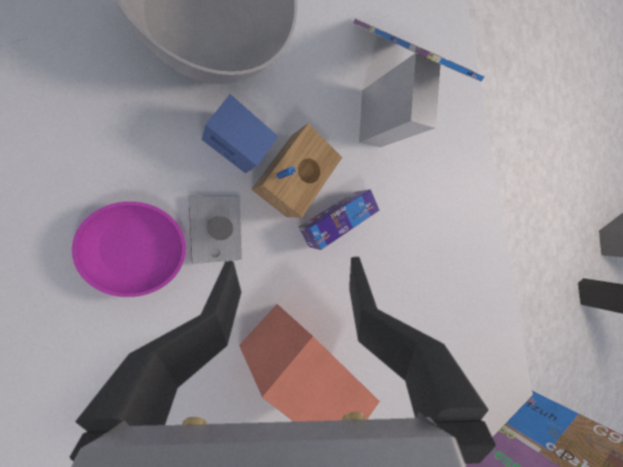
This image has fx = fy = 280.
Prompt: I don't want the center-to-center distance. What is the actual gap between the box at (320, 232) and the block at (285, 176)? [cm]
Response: 2.1cm.

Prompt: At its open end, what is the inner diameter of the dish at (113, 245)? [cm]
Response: 9.2cm.

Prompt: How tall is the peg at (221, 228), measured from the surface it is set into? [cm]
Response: 2.1cm.

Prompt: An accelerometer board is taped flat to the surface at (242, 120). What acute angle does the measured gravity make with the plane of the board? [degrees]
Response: 90 degrees.

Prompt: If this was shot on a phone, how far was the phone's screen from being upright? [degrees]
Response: 65 degrees.

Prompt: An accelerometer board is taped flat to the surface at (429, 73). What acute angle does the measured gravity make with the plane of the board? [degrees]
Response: 90 degrees.

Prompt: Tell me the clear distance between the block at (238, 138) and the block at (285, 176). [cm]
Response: 1.7cm.

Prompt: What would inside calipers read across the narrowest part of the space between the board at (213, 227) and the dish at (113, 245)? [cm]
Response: 0.9cm.

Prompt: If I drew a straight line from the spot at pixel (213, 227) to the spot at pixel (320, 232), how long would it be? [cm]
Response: 13.1cm.

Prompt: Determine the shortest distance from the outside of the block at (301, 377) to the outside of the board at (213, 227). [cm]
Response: 8.2cm.

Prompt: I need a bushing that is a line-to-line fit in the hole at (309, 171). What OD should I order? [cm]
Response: 3.0cm.

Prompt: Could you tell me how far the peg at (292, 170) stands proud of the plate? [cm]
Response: 3.9cm.

